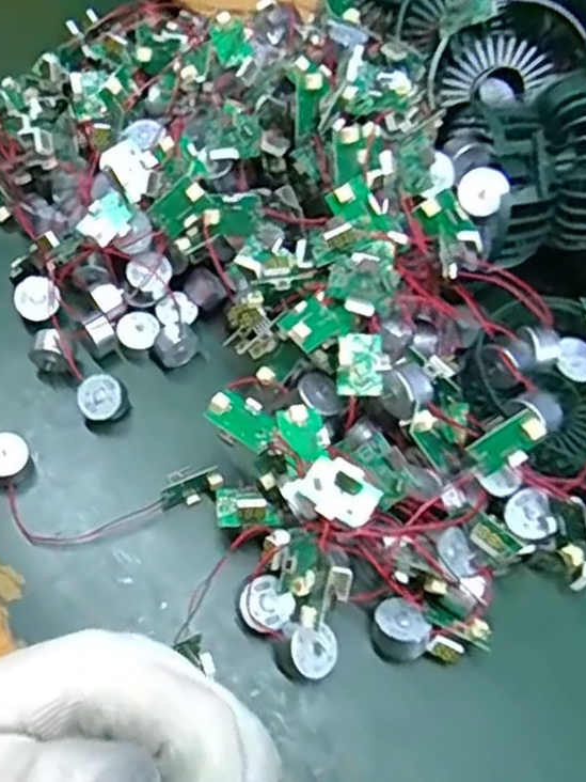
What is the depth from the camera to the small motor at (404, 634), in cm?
33.2
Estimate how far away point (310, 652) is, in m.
0.316
